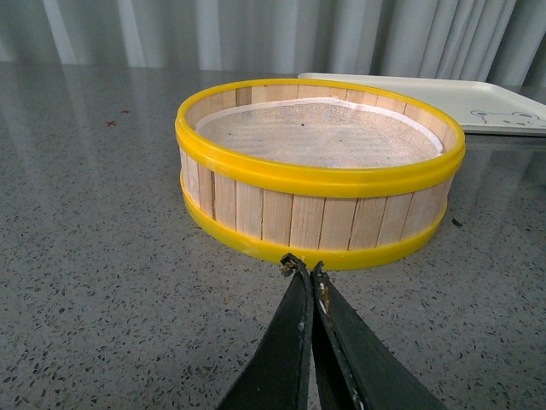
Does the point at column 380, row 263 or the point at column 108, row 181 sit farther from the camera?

The point at column 108, row 181

